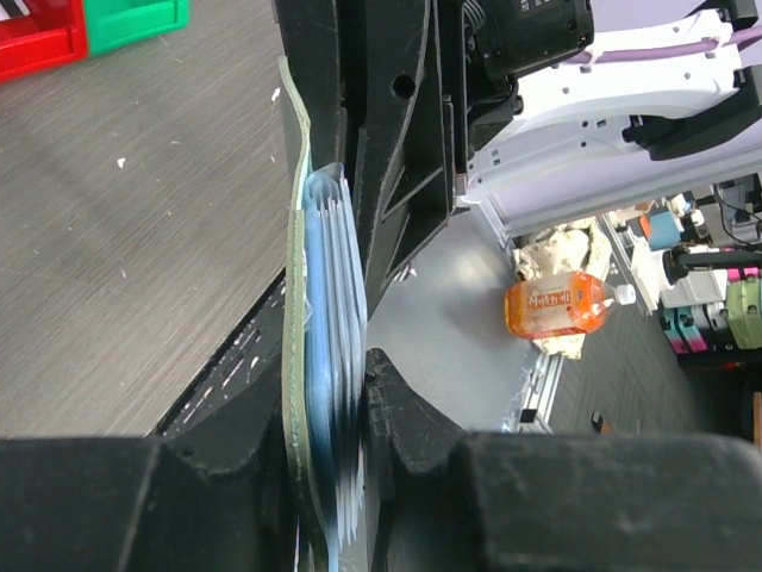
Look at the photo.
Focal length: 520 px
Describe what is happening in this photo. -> A black gripper is holding a thin, layered item with a pale green cover and bluish sheets inside, seen edge-on. Behind it are a wood-look surface, parts of colourful bins and a white and black robot arm. A bottle lies near a crumpled cloth, with assorted clutter further back.
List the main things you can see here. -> Gripper, layered sheets with a cover, bins, bottle, cloth, robot arm
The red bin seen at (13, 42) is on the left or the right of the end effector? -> left
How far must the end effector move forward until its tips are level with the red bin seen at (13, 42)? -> 312 millimetres
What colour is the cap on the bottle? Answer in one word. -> White
